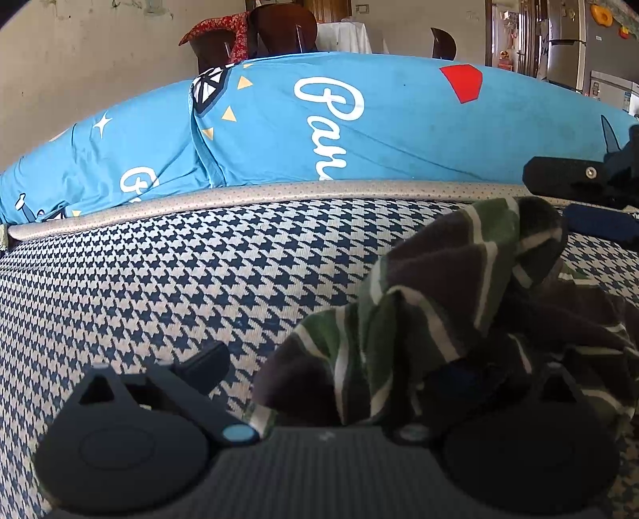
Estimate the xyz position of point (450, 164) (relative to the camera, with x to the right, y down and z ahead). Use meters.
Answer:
(0.157, -0.141, 0.334)

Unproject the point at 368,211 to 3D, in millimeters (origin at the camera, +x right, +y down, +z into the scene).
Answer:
(46, -68, 313)

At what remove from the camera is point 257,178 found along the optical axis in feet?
1.175

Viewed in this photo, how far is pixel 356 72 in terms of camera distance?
11.67 inches

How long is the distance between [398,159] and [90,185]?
0.486 metres

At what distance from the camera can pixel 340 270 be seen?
25.4 centimetres

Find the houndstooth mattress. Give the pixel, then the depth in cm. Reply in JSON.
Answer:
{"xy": [180, 288], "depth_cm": 25.6}

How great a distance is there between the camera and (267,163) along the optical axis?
0.350 m

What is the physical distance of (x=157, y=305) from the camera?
24.3 cm

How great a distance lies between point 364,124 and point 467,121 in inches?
5.22

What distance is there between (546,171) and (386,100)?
26.4 cm

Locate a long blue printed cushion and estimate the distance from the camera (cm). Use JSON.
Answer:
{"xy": [360, 124], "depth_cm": 32.3}

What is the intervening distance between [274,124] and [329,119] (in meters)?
0.068

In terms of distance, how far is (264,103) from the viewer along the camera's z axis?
1.041 ft

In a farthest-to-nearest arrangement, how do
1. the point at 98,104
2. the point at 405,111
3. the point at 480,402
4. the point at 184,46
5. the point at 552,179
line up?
the point at 184,46 → the point at 98,104 → the point at 405,111 → the point at 552,179 → the point at 480,402

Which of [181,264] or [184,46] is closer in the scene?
[181,264]

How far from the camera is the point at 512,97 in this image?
0.283m

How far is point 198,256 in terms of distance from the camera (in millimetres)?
283

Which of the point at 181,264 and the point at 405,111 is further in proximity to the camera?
the point at 405,111
